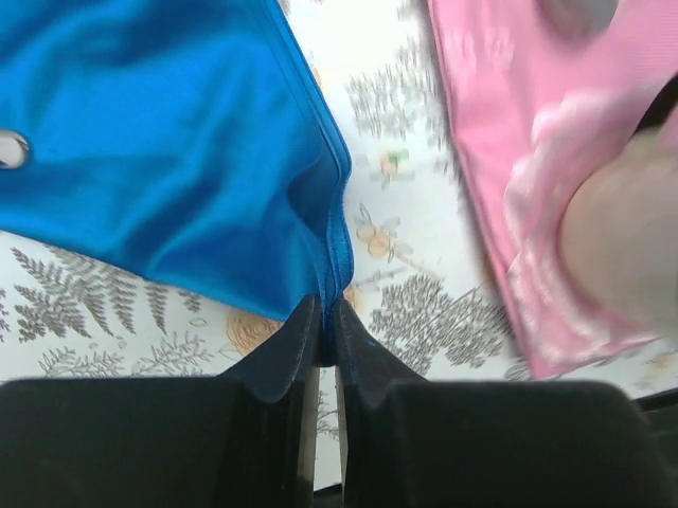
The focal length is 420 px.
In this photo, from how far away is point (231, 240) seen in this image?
0.705 ft

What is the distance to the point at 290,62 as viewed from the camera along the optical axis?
0.20 m

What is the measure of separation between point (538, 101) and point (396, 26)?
0.08 meters

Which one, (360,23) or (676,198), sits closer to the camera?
(676,198)

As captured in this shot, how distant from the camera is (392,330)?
23.5 cm

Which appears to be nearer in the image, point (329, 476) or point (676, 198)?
point (676, 198)

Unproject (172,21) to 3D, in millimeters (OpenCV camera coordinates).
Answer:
(-74, -111, 193)

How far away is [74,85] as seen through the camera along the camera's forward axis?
20.0 cm

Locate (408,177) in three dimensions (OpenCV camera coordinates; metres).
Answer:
(0.040, -0.042, 0.215)

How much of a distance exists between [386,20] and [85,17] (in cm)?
14.1

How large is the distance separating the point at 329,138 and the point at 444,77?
0.200 feet

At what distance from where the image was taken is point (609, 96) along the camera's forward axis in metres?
0.20

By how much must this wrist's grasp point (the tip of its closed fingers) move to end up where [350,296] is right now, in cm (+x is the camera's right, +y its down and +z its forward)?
(1.2, 0.4, 8.1)

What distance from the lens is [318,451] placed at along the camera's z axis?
0.25m

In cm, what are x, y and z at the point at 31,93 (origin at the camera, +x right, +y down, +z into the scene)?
(-14.6, -8.0, 20.0)

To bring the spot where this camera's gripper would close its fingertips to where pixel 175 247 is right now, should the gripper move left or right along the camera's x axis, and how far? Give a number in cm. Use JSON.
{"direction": "left", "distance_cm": 7.9}

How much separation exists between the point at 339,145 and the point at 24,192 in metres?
0.16

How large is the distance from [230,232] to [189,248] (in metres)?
0.02

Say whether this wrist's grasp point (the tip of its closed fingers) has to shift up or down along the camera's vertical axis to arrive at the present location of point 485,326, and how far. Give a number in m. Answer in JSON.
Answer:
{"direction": "down", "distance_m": 0.021}

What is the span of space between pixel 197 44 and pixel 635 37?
209 mm

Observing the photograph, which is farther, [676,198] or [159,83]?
[159,83]

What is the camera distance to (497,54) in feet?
0.63

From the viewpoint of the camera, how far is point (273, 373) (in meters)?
0.08

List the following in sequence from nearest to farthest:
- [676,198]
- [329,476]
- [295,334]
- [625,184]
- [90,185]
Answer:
[295,334] → [676,198] → [625,184] → [90,185] → [329,476]

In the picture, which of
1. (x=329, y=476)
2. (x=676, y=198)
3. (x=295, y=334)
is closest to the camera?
(x=295, y=334)

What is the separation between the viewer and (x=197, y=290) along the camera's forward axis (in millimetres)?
220

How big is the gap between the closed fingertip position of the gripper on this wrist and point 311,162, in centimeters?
8.8
